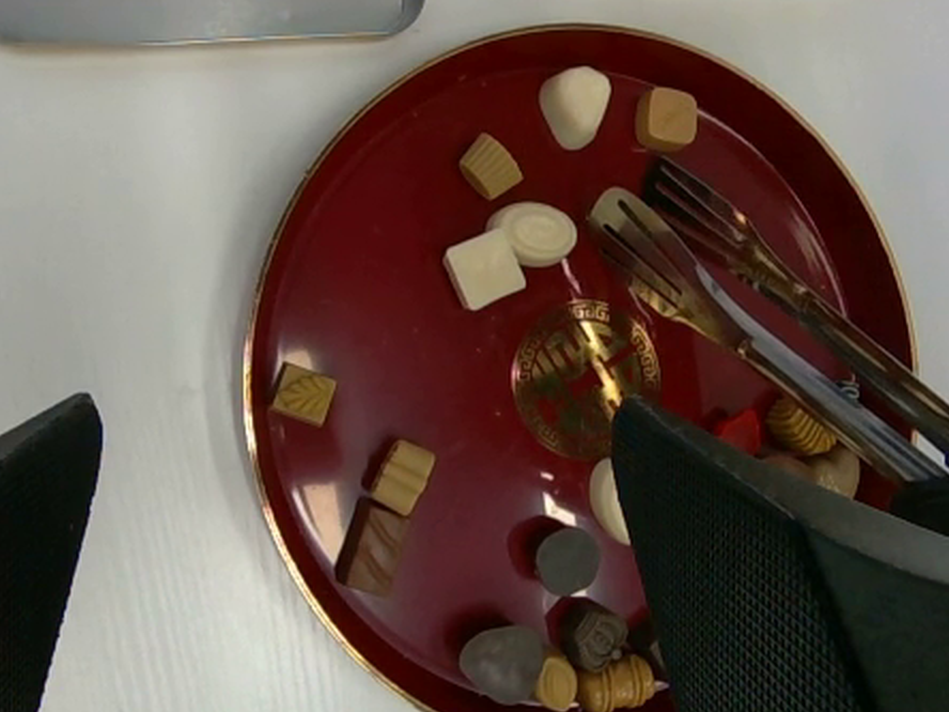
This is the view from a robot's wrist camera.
- gripper approach offset of the red plate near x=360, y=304: 5.7 inches
